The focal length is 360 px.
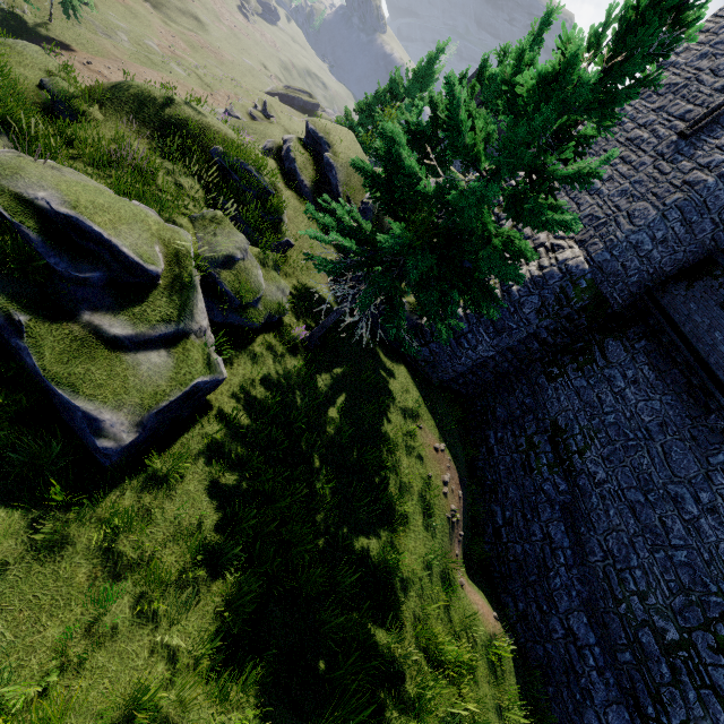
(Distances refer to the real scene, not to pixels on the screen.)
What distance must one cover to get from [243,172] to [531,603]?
19.7 meters

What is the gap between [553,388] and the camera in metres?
17.0

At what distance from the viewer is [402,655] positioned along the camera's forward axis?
8.23m

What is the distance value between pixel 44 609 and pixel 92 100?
619 inches

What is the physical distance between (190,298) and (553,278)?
1335 cm

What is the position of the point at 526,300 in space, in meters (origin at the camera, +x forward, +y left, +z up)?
(14.91, -6.78, 2.54)

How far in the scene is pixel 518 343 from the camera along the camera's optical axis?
16.9 m

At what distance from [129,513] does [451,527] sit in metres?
9.79

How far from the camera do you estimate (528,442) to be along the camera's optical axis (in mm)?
16375

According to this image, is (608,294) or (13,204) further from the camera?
(608,294)

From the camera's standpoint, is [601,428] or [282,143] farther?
[282,143]

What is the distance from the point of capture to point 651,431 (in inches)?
531

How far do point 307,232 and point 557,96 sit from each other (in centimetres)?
573

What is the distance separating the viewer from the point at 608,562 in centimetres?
1288

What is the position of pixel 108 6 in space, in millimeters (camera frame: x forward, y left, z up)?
(48188, 33807, 47359)

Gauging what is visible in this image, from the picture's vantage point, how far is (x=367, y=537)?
974 centimetres

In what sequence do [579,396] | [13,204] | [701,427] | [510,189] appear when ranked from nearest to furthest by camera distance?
[13,204], [510,189], [701,427], [579,396]

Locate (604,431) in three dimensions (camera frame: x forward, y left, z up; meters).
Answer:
(14.66, -9.83, -2.82)

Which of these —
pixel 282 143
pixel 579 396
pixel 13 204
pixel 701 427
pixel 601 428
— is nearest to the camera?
pixel 13 204

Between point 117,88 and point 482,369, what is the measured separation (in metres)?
18.9

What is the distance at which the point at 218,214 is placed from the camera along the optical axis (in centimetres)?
1144

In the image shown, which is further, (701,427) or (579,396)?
(579,396)

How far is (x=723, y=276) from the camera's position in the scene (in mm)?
13336
